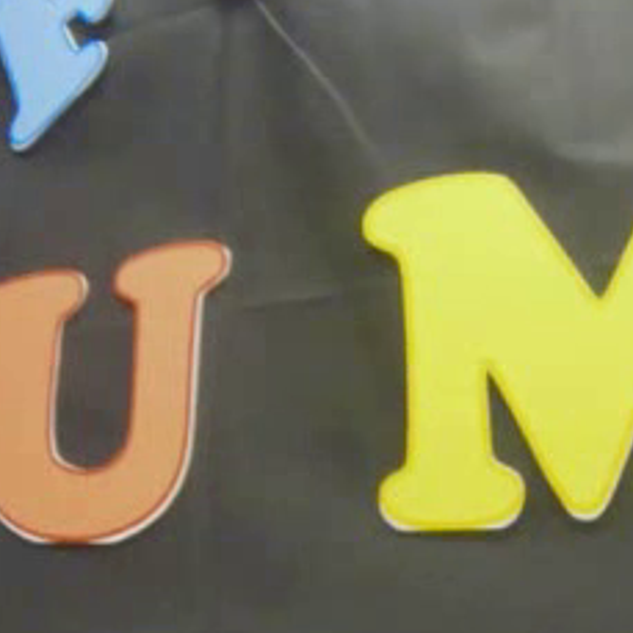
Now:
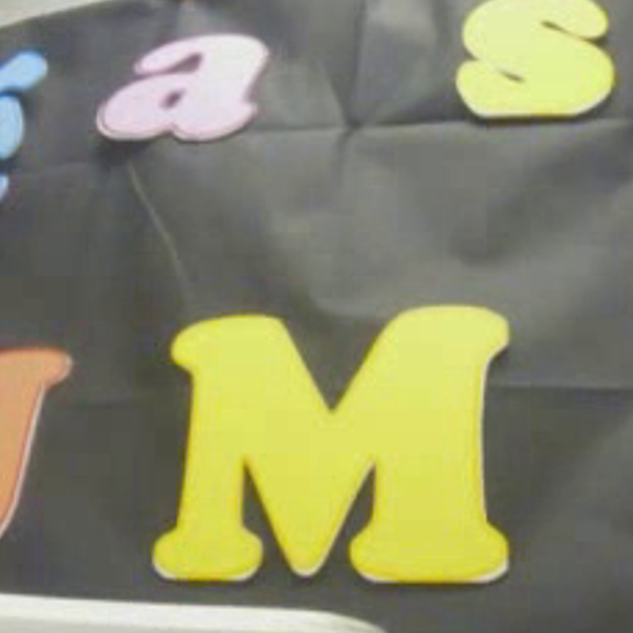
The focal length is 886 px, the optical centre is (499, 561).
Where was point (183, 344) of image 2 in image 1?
[379, 217]
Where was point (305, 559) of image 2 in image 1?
[584, 499]
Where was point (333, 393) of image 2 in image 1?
[597, 270]
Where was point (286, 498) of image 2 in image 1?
[550, 416]
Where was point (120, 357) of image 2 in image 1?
[295, 243]
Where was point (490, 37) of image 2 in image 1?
out of view
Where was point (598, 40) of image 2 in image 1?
out of view
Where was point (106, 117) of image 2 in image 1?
out of view
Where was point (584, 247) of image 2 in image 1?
out of view
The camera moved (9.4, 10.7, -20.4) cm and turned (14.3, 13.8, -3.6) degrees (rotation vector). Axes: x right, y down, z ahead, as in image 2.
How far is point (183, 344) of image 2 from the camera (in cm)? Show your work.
Match in image 1: (379, 217)
Lens distortion: too large to triangulate
Estimated depth ~ 86.2 cm
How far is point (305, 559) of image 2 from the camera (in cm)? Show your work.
Match in image 1: (584, 499)
Lens distortion: too large to triangulate
Estimated depth ~ 81.7 cm
